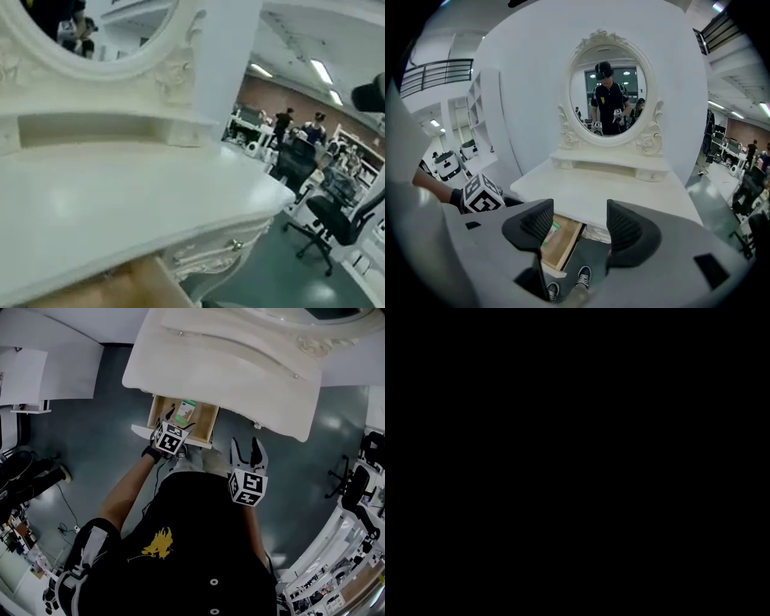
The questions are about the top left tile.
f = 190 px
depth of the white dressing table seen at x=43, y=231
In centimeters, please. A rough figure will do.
That's 18 centimeters.
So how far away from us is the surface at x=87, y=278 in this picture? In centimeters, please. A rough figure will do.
17 centimeters from the camera.
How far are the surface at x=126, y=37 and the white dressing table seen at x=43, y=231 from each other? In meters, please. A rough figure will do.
roughly 0.53 meters
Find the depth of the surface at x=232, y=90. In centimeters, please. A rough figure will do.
93 centimeters, roughly.
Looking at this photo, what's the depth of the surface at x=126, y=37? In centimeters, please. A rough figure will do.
About 50 centimeters from the camera.
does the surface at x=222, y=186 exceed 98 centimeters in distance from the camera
Nope
